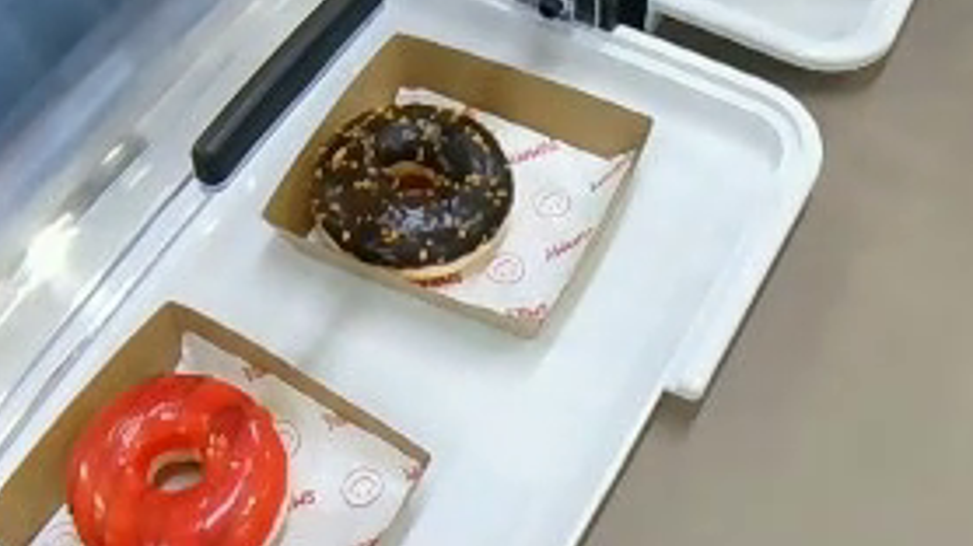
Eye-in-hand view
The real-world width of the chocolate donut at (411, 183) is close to 9.0cm.
